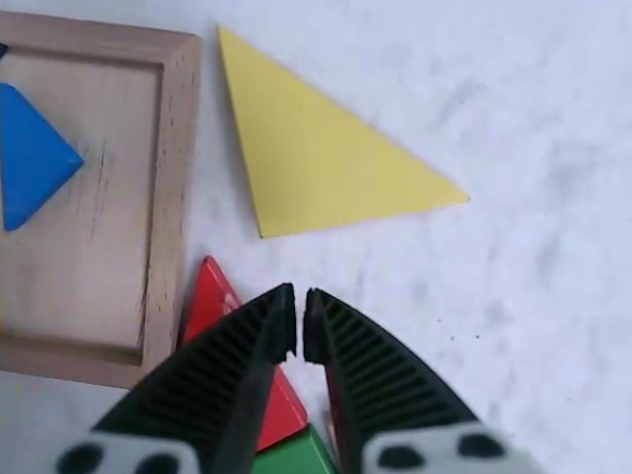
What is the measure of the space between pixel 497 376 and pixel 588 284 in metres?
0.04

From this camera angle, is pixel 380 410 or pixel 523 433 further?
pixel 523 433

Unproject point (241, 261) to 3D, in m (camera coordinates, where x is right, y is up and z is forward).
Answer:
(-0.026, -0.009, 0.171)

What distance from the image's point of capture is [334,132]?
154 mm

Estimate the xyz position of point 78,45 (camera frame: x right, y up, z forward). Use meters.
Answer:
(-0.075, 0.061, 0.153)

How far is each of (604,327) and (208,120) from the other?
155mm

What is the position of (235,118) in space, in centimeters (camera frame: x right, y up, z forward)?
(-2.6, 3.8, 15.4)

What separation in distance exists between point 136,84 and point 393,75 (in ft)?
0.28

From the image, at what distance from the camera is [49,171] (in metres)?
0.16

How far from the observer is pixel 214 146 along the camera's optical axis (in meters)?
0.16

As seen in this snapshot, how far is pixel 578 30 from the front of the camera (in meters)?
0.15

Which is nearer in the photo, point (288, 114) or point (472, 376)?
point (288, 114)

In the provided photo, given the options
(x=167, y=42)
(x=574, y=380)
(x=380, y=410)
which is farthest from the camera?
(x=574, y=380)

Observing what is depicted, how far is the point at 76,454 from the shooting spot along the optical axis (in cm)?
7.4

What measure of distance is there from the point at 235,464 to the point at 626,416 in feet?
0.51

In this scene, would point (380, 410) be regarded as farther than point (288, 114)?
No

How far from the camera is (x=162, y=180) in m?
0.16

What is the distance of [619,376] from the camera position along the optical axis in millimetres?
174

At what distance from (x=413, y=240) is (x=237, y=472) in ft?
0.33

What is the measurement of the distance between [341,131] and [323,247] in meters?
0.04

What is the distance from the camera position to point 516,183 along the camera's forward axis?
0.16m

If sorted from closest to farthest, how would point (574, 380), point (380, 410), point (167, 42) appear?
point (380, 410), point (167, 42), point (574, 380)

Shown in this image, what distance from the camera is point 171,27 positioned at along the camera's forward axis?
0.16 metres
